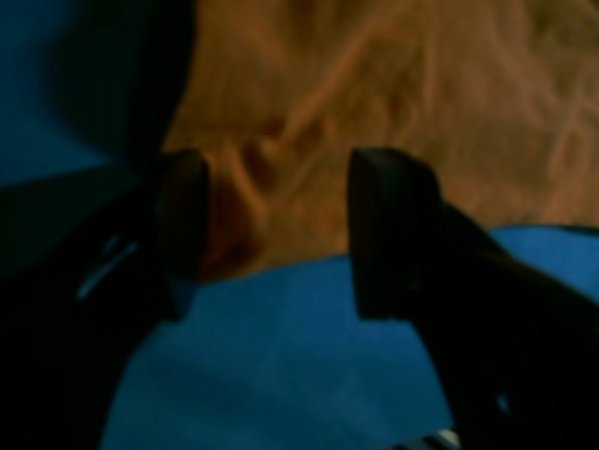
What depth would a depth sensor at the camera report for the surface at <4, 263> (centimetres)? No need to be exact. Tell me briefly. Estimated at 9 centimetres.
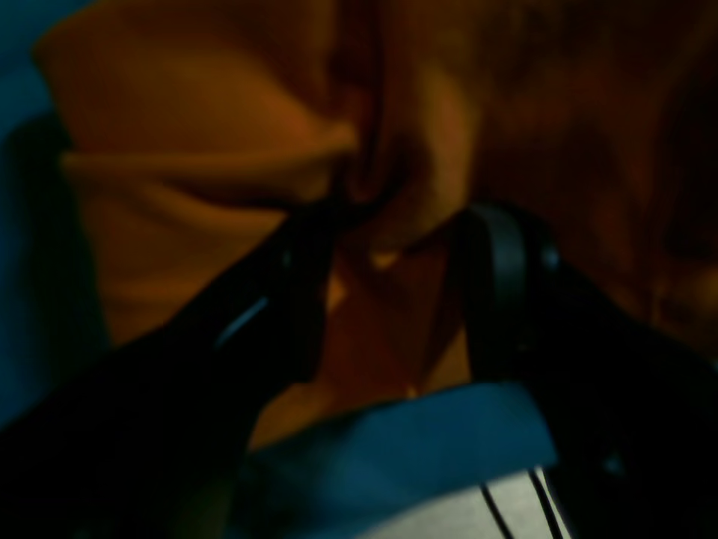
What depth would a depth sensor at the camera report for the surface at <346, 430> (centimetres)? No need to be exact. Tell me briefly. Estimated at 14 centimetres.
